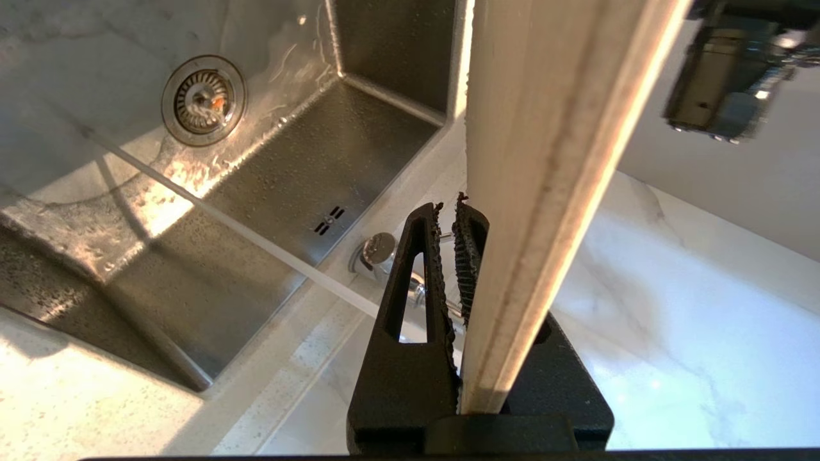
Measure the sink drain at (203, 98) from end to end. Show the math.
Real size ~ 11.1 cm
Edge pixels: (203, 56), (203, 145)
Apparent size = 145 - 56 = 89 px
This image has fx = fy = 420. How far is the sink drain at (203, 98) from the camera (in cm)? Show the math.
Distance from the camera = focal length * real size / apparent size = 420 * 11.1 / 89 = 52.4 cm
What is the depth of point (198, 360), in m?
0.465
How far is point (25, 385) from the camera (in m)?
0.243
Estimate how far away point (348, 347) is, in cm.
56.6
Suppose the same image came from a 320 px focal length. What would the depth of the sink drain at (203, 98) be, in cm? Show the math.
Distance from the camera = focal length * real size / apparent size = 320 * 11.1 / 89 = 39.9 cm
